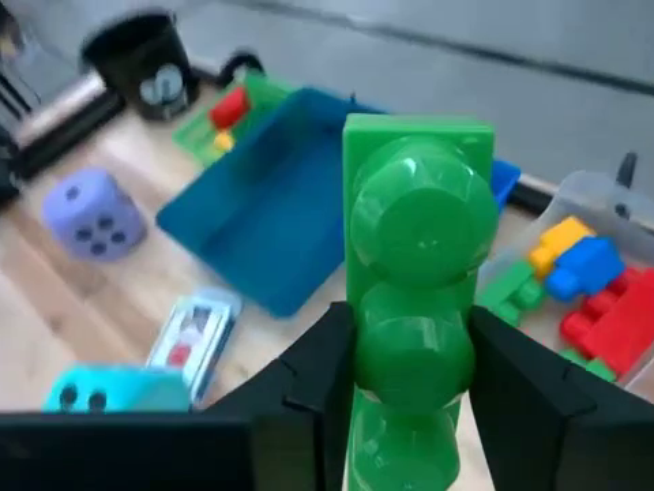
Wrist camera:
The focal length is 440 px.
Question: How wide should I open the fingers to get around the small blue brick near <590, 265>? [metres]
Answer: My estimate is 0.040 meters.

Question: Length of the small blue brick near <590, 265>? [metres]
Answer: About 0.064 meters.

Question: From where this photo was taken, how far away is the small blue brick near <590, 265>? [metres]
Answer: 0.360 meters from the camera.

